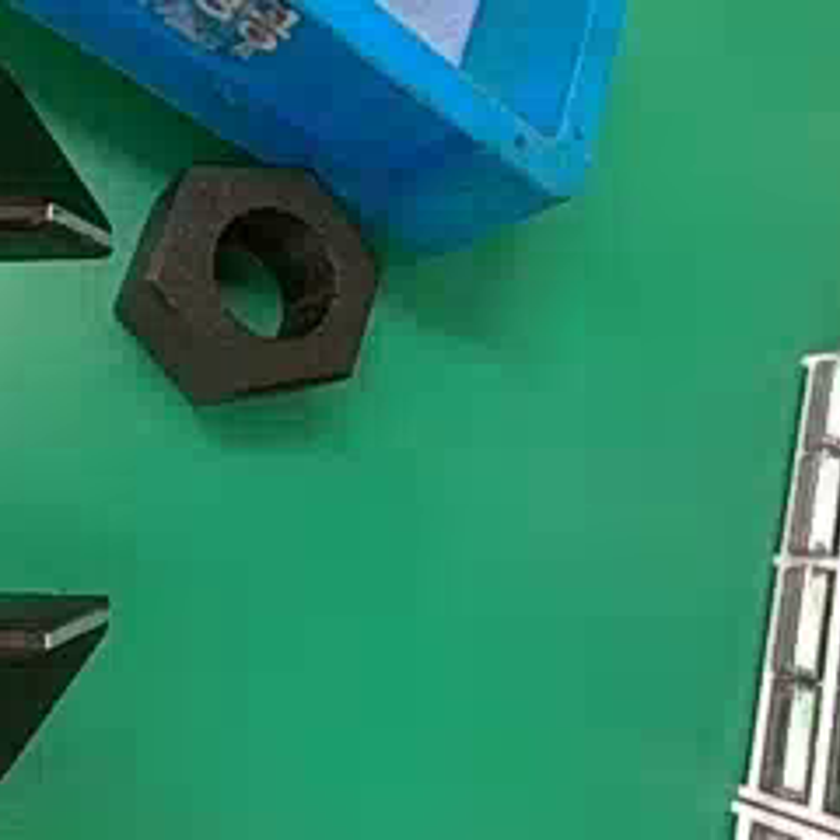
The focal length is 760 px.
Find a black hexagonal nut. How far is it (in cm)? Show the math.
Location: (264, 211)
Edges: (124, 287), (376, 287)
Size in the image = 376 - 124 = 252 px
Physical size: about 9.6 cm
Depth = focal length * physical size / size in the image = 760 * 9.6 / 252 = 29.0 cm
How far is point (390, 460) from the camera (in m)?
0.367
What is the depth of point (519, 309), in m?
0.424
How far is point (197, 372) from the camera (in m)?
0.283
